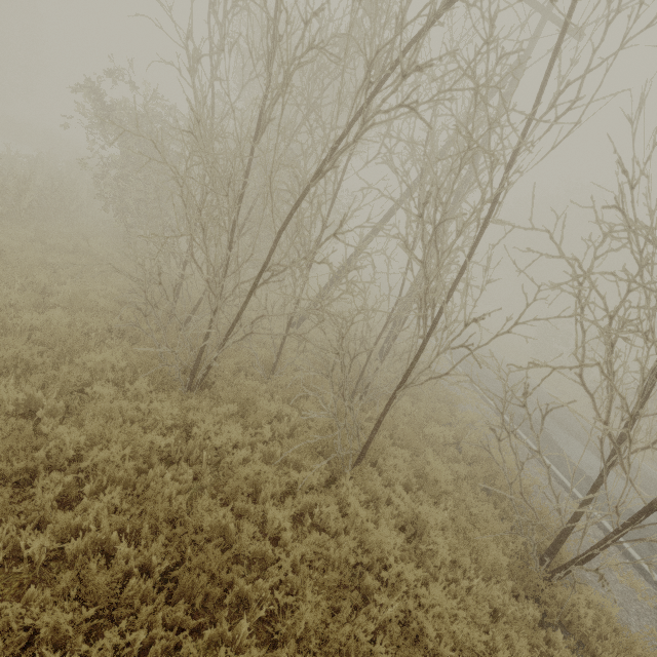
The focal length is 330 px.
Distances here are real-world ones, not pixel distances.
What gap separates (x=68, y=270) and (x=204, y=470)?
25.2ft

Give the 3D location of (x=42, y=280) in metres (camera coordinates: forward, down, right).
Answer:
(7.82, -1.14, -6.81)

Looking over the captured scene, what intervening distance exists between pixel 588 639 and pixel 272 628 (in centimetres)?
506

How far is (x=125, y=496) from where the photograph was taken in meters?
4.40

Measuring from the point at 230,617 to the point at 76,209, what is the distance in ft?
52.8

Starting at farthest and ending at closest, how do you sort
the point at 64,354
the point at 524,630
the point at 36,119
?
the point at 36,119, the point at 64,354, the point at 524,630

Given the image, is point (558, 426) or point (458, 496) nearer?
point (458, 496)

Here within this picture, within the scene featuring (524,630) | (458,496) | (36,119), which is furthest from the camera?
(36,119)

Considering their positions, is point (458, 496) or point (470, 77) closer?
point (470, 77)

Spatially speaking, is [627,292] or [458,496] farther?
[458,496]

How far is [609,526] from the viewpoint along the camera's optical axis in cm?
822

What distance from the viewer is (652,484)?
11820 mm

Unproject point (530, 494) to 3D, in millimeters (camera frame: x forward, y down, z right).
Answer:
(8008, 4041, 4917)

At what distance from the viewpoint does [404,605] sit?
4.18 meters

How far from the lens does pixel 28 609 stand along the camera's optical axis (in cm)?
307

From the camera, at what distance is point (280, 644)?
11.1 ft

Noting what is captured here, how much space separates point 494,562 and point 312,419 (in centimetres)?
417

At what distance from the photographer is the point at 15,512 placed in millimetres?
3572

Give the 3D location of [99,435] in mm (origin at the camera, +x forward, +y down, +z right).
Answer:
(4953, 1618, -3459)

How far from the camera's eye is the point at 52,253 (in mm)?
9898

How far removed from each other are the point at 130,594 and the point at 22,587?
111cm

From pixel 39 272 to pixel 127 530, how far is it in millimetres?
7219
